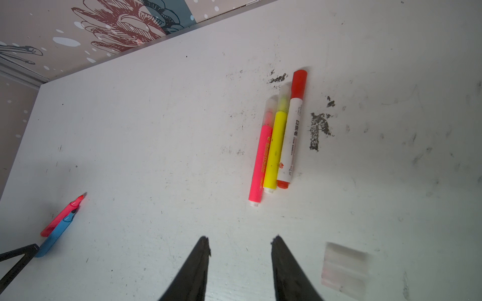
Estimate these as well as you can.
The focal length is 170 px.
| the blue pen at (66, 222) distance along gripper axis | 177 millimeters |
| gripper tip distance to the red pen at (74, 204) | 412 millimeters |
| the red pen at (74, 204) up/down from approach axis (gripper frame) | Down: 157 millimeters |
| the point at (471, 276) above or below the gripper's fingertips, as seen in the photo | Below |
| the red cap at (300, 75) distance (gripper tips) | 202 millimeters |
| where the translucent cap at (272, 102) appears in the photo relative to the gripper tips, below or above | Above |
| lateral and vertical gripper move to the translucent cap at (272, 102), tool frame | Right: 45 millimeters; up: 35 millimeters |
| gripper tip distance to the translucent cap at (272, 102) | 177 millimeters |
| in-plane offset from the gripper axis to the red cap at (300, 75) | Right: 80 millimeters; up: 67 millimeters |
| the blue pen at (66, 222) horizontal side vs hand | Left |
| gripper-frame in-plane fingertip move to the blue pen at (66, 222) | Left: 340 millimeters; down: 183 millimeters |
